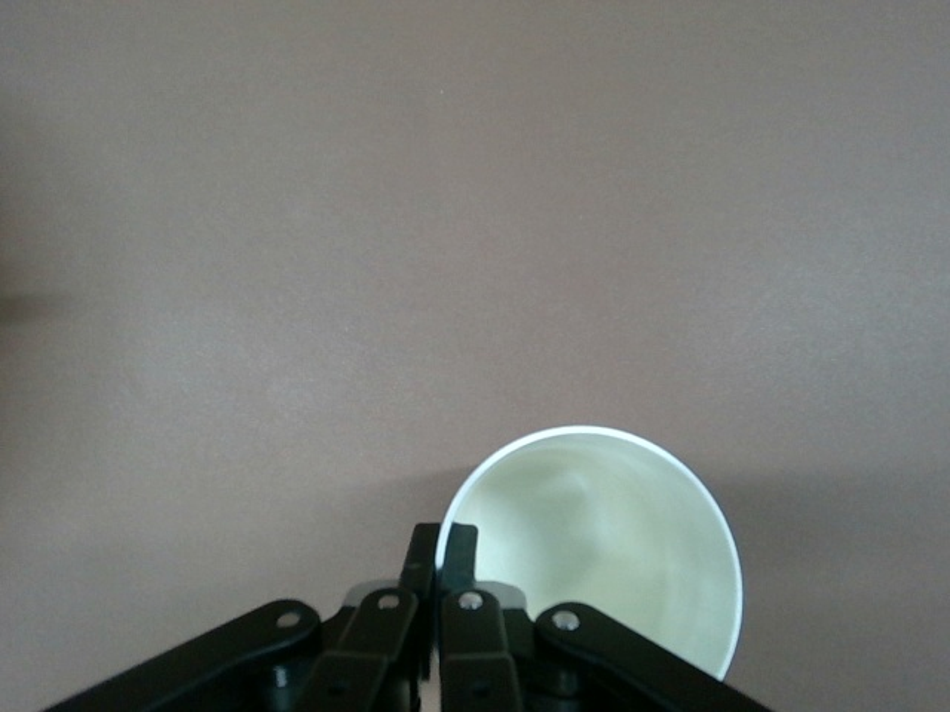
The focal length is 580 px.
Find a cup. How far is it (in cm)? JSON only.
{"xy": [588, 515], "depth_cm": 20.9}
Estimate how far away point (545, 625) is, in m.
0.110
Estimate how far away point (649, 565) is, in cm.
18.4
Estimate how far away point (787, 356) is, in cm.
23.1
